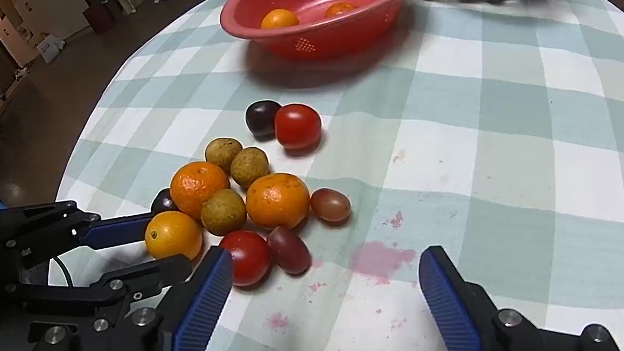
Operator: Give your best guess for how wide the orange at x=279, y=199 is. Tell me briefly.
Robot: roughly 3.6 cm
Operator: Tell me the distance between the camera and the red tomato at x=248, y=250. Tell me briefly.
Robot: Approximately 16.9 cm.
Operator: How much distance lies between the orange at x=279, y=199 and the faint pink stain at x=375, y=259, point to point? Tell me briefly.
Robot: Approximately 6.2 cm.
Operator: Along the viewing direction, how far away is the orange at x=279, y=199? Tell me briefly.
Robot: Estimated at 17.9 cm.
